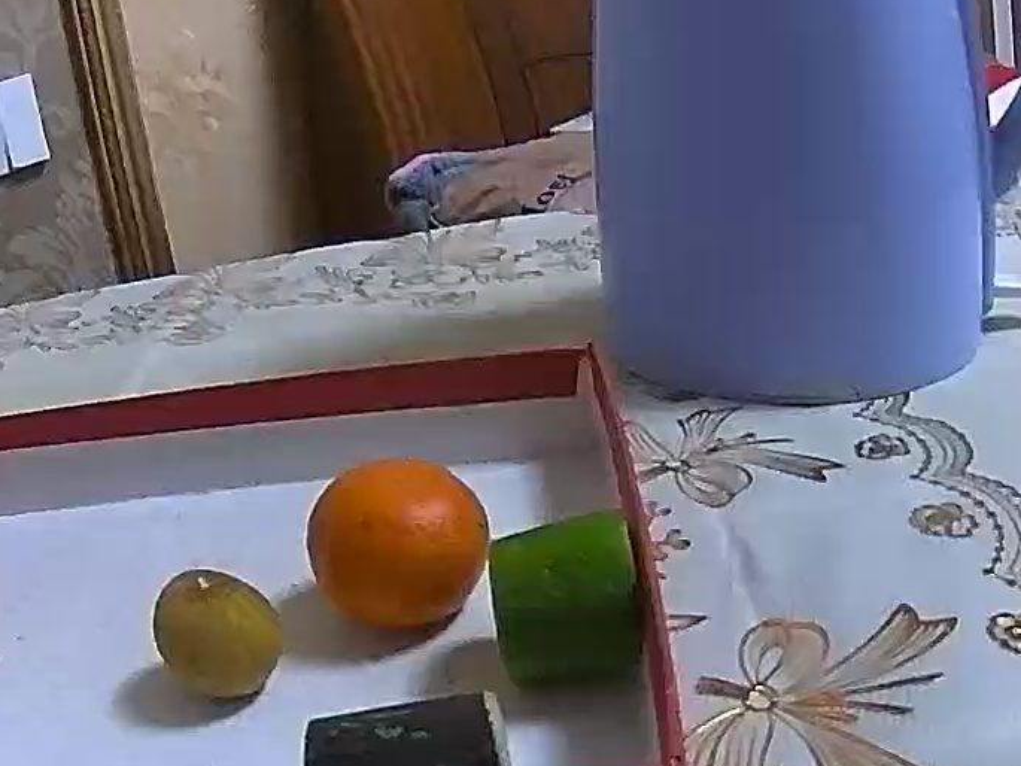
Q1. Say the depth of the green chunk located at (559, 583).
A1. about 0.226 m

Q2. Planning a pinch grasp on the green chunk located at (559, 583): how wide is it?
A2. about 0.030 m

Q3. Estimate the camera's range to the jug located at (799, 166).
A3. about 0.338 m

